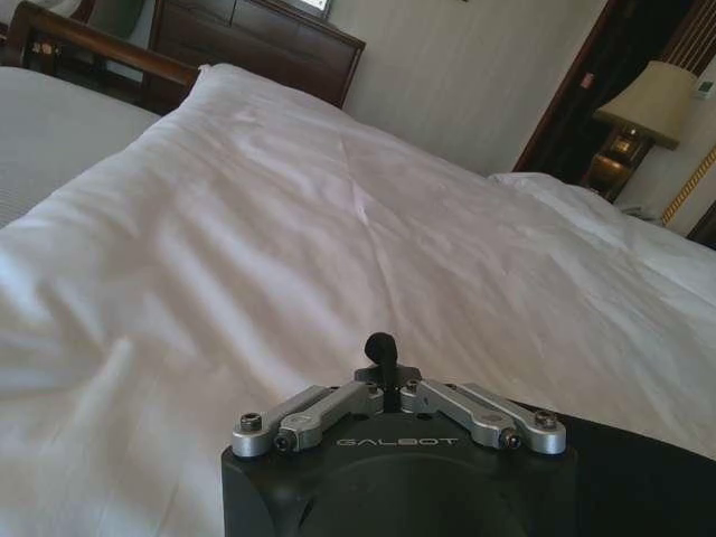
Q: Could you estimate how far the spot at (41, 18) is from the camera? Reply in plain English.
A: The spot at (41, 18) sits about 115.8 cm away.
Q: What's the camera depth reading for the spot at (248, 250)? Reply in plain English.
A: The spot at (248, 250) sits about 38.3 cm away.
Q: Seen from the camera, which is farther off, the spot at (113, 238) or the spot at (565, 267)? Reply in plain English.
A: The spot at (565, 267), by depth.
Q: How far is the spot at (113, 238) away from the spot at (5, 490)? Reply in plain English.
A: That's roughly 20.1 cm.
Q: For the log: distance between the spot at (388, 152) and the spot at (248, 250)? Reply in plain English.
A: Somewhere around 70.3 cm.
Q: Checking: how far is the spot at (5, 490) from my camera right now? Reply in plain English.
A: Looks like 15.4 cm.
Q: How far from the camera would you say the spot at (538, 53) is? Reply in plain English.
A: Approximately 323.5 cm.
